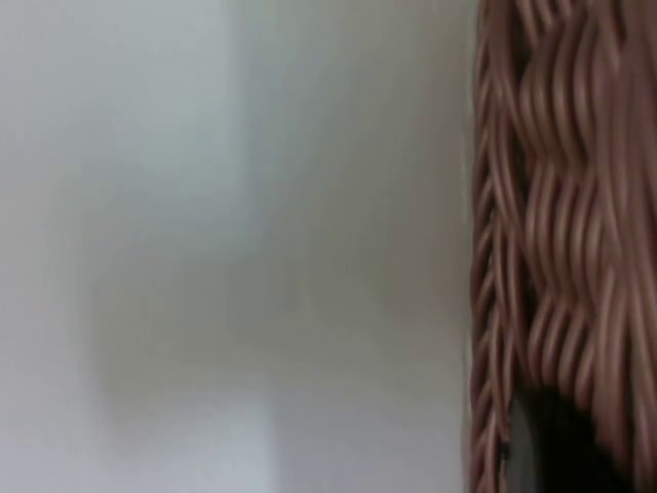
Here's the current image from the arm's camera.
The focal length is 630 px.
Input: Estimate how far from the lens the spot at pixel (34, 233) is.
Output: 11.6 centimetres
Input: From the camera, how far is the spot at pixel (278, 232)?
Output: 13.7 centimetres
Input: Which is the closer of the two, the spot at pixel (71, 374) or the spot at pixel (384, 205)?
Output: the spot at pixel (71, 374)
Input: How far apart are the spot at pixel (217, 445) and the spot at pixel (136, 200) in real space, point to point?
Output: 5.5 centimetres
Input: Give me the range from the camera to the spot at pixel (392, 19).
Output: 13.9 centimetres
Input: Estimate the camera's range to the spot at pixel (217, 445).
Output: 13.6 centimetres
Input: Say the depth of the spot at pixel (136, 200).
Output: 12.4 centimetres
